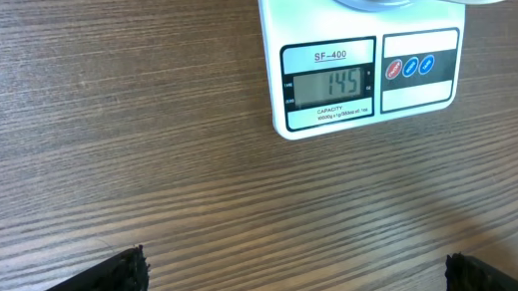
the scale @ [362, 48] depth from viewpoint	214 mm
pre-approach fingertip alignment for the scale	right by 39 mm, up by 40 mm
